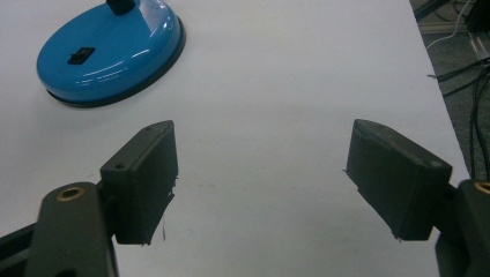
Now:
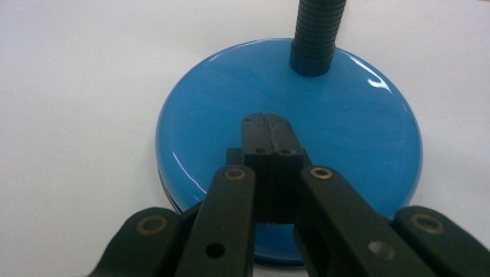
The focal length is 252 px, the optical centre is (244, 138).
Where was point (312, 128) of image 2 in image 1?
[114, 36]
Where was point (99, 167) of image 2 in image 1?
[16, 95]
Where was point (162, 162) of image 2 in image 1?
[38, 72]
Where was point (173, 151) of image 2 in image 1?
[42, 65]
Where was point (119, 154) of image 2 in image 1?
[28, 86]
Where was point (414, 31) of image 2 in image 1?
out of view
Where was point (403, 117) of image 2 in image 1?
[164, 18]
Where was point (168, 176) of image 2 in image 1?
[41, 77]
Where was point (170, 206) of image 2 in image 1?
[53, 99]
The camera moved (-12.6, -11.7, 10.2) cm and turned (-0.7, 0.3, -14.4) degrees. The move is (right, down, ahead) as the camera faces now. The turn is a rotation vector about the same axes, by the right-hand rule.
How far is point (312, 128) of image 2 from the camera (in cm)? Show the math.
Match in image 1: (114, 36)
Lens distortion: small
Corrected for the turn = (114, 36) rotated by (0.7, -0.3, 14.4) degrees = (142, 3)
Disparity in x = 142 − 312 = -170 px
Pixels from centre = 142 − 244 = -102 px
Depth = (focal length × move right − pixels from centre × move ahead) / disparity = (252 × (-12.6) − (-102) × 10.2) / (-170) = (-3175.2 − (-1040.4)) / (-170) = -2134.8 / (-170) = 12.6 cm
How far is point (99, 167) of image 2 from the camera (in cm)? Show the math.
Match in image 1: (16, 95)
Lens distortion: small
Corrected for the turn = (16, 95) rotated by (0.7, -0.3, 14.4) degrees = (31, 36)
Disparity in y = 36 − 167 = -131 px
Pixels from centre = 36 − 138 = -102 px
Depth = (focal length × move down − pixels from centre × move ahead) / disparity = (252 × (-11.7) − (-102) × 10.2) / (-131) = (-2948.4 − (-1040.4)) / (-131) = -1908 / (-131) = 14.6 cm
